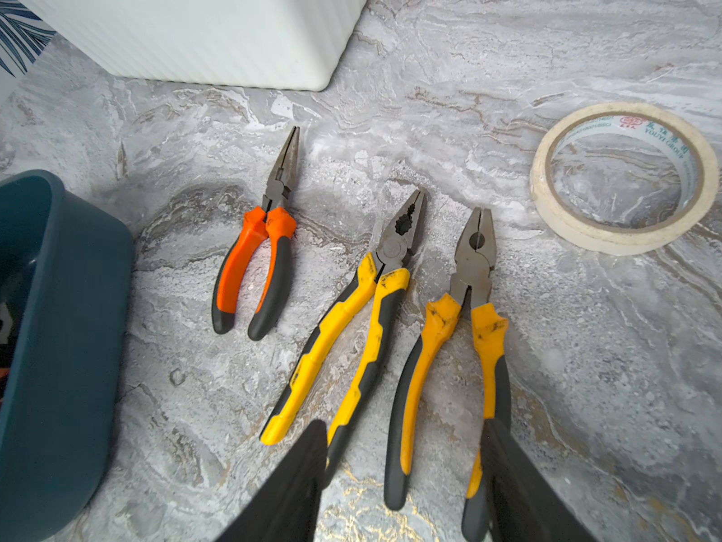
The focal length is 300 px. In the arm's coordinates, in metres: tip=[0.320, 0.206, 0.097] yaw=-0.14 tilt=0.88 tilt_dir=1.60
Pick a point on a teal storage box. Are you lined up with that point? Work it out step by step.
Teal storage box: at (60, 249)
Where the gripper would land if it went straight down: (438, 423)
Gap right in the picture ≈ -0.250 m
Gap up in the picture ≈ 0.098 m
Picture right, in the arm's axes = (cos(yaw), sin(yaw)) = (cos(-0.14), sin(-0.14)) = (0.990, -0.140)
Picture up, in the arm's axes = (-sin(yaw), cos(yaw)) = (0.140, 0.990)
Move = gap right × picture right + gap up × picture up = -0.250 × (0.990, -0.140) + 0.098 × (0.140, 0.990) = (-0.234, 0.132) m
Target = tip + move = (0.320, 0.206) + (-0.234, 0.132) = (0.086, 0.338) m
Distance to move = √((-0.234)² + 0.132²) = 0.269 m
Lined up (within 0.02 m)? 0.269 ≥ 0.02, so no
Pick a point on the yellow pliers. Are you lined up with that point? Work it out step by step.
Yellow pliers: at (382, 275)
Where the gripper would land if it went straight down: (438, 423)
Gap right in the picture ≈ -0.032 m
Gap up in the picture ≈ 0.080 m
Picture right, in the arm's axes = (cos(yaw), sin(yaw)) = (cos(-0.14), sin(-0.14)) = (0.990, -0.140)
Picture up, in the arm's axes = (-sin(yaw), cos(yaw)) = (0.140, 0.990)
Move = gap right × picture right + gap up × picture up = -0.032 × (0.990, -0.140) + 0.080 × (0.140, 0.990) = (-0.020, 0.084) m
Target = tip + move = (0.320, 0.206) + (-0.020, 0.084) = (0.300, 0.290) m
Distance to move = √((-0.020)² + 0.084²) = 0.086 m
Lined up (within 0.02 m)? 0.086 ≥ 0.02, so no
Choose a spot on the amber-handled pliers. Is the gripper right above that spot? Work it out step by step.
Amber-handled pliers: at (268, 221)
Where the gripper would land if it went straight down: (438, 423)
Gap right in the picture ≈ -0.118 m
Gap up in the picture ≈ 0.124 m
Picture right, in the arm's axes = (cos(yaw), sin(yaw)) = (cos(-0.14), sin(-0.14)) = (0.990, -0.140)
Picture up, in the arm's axes = (-sin(yaw), cos(yaw)) = (0.140, 0.990)
Move = gap right × picture right + gap up × picture up = -0.118 × (0.990, -0.140) + 0.124 × (0.140, 0.990) = (-0.099, 0.139) m
Target = tip + move = (0.320, 0.206) + (-0.099, 0.139) = (0.221, 0.345) m
Distance to move = √((-0.099)² + 0.139²) = 0.171 m
Lined up (within 0.02 m)? 0.171 ≥ 0.02, so no
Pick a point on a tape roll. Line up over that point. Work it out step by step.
Tape roll: at (641, 121)
Where the gripper would land if it went straight down: (438, 423)
Gap right in the picture ≈ 0.143 m
Gap up in the picture ≈ 0.173 m
Picture right, in the arm's axes = (cos(yaw), sin(yaw)) = (cos(-0.14), sin(-0.14)) = (0.990, -0.140)
Picture up, in the arm's axes = (-sin(yaw), cos(yaw)) = (0.140, 0.990)
Move = gap right × picture right + gap up × picture up = 0.143 × (0.990, -0.140) + 0.173 × (0.140, 0.990) = (0.166, 0.151) m
Target = tip + move = (0.320, 0.206) + (0.166, 0.151) = (0.486, 0.357) m
Distance to move = √(0.166² + 0.151²) = 0.224 m
Lined up before the move (within 0.02 m)? 0.224 ≥ 0.02, so no
